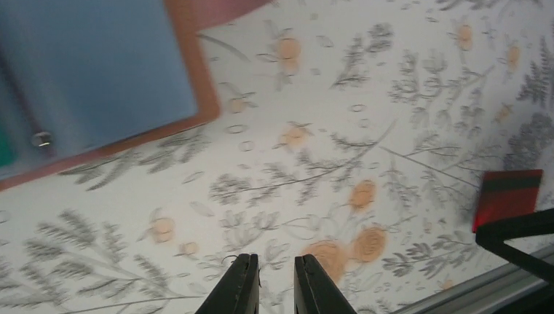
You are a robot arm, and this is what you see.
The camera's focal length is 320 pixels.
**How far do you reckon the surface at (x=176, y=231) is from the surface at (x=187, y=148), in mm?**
Approximately 45mm.

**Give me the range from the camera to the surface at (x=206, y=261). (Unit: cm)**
Estimated at 17.7cm.

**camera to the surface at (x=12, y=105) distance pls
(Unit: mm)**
That's 122mm.

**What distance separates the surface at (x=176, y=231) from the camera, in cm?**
Estimated at 16.7cm.

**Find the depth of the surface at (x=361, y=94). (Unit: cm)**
Its depth is about 19.7cm.

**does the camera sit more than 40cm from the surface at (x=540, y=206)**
No.

